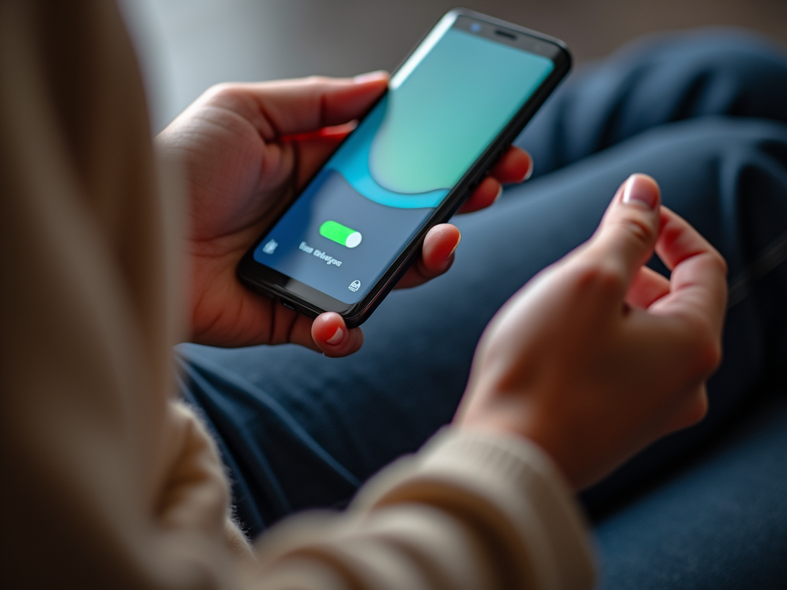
Operator: From this vantage point, how far off is the black smartphone at (405,165) in centimetres? Answer in JSON.
Robot: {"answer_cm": 40.7}
Operator: the spot at (439,91) further than 70cm from cam
Answer in JSON.
Robot: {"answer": false}
Operator: Along the viewing direction, how far away is the spot at (446,58) in centimetres? Answer in JSON.
Robot: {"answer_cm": 42.4}
Operator: If I'm looking through this camera, how far away is the spot at (731,392) in centimetres? Answer in JSON.
Robot: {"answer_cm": 40.1}
